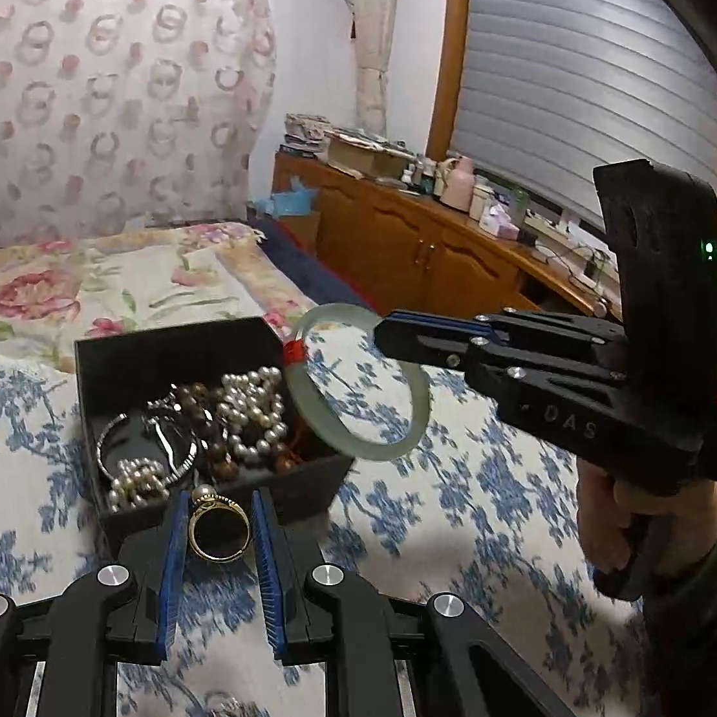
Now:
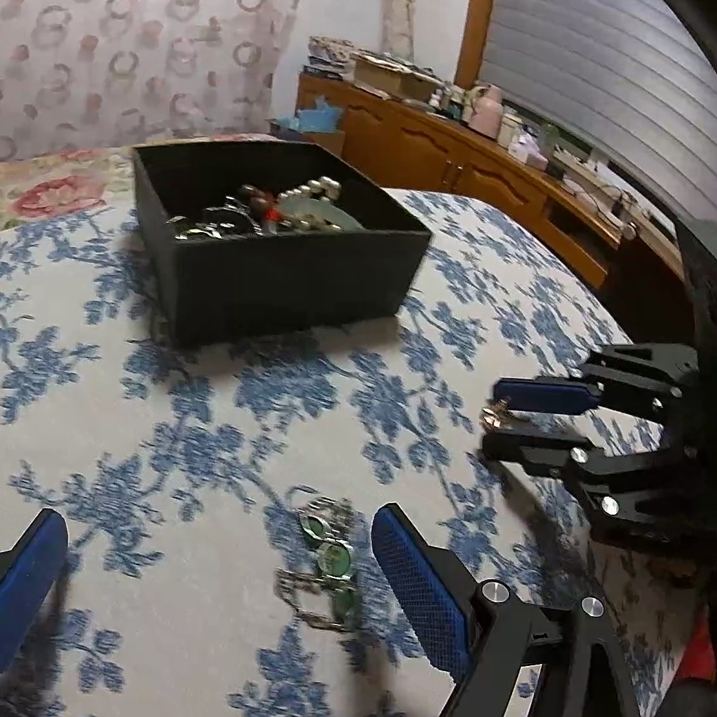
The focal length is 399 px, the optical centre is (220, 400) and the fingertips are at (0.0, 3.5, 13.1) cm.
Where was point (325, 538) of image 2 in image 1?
out of view
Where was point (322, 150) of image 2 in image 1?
[267, 322]
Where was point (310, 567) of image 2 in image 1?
out of view
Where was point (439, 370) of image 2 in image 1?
[362, 568]
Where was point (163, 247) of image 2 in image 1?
[93, 477]
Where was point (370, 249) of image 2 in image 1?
[292, 483]
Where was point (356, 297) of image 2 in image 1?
[282, 509]
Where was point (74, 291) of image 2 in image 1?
[29, 491]
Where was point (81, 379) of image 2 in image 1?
[38, 590]
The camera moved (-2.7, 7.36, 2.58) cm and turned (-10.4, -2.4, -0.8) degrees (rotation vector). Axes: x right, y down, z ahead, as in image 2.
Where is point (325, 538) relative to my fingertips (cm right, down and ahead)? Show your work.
In image 1: out of view, so can't triangulate
Estimated depth ≈ 13.2 cm
Right of the camera ≈ 3.7 cm
Down from the camera ≈ 4.9 cm
From the fingertips = (right, down, depth) - fingertips = (3.7, 4.9, 13.2) - (0.0, 3.5, 13.1) = (3.7, 1.4, 0.1) cm
Between the fingers? maybe
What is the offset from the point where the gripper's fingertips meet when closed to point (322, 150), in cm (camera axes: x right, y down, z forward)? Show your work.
In image 1: (267, 322)
Lens distortion: too large to triangulate
Estimated depth ≈ 22.6 cm
Right of the camera ≈ 6.9 cm
Down from the camera ≈ -17.0 cm
From the fingertips = (right, down, depth) - fingertips = (6.9, -17.0, 22.6) - (0.0, 3.5, 13.1) = (6.9, -20.5, 9.5) cm
Between the fingers? no
